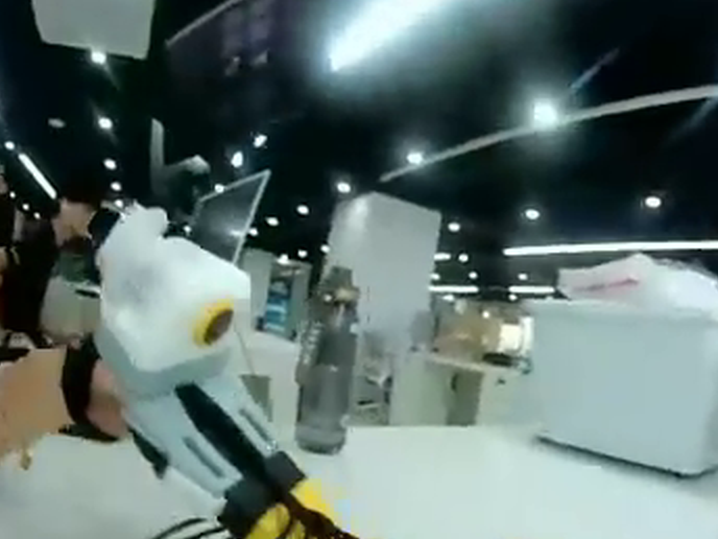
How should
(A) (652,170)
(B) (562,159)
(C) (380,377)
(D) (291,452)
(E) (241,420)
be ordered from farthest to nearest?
(C) (380,377) > (B) (562,159) > (A) (652,170) > (D) (291,452) > (E) (241,420)

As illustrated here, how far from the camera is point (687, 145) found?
2.903 m

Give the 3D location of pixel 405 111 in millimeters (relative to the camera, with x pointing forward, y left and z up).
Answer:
(3979, -386, 1494)

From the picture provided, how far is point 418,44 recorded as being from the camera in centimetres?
305.4

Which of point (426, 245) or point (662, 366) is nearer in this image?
point (662, 366)

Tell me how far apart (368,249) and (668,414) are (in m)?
4.802

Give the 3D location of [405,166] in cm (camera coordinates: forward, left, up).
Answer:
(487.3, -49.5, 116.8)

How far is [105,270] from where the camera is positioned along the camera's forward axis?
201 mm

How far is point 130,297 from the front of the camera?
7.91 inches

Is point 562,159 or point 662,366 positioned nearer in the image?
point 662,366

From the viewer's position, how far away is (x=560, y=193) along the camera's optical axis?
4.558 meters

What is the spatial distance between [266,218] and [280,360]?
3.835m

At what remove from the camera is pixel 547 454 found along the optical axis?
659mm

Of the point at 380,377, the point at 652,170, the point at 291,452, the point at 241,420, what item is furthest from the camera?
the point at 380,377

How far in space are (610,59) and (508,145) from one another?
5.537 feet

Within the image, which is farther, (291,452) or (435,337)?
(435,337)

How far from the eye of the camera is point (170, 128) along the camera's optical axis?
1.090 m

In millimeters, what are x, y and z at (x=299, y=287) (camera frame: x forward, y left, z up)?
(5703, 773, -216)

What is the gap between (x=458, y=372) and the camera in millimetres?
3830

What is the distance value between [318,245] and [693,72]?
470.8 cm

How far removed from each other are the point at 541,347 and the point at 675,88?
2.816 m

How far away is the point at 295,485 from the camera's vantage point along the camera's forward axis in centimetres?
22.0

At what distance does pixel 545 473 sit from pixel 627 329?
0.922 feet
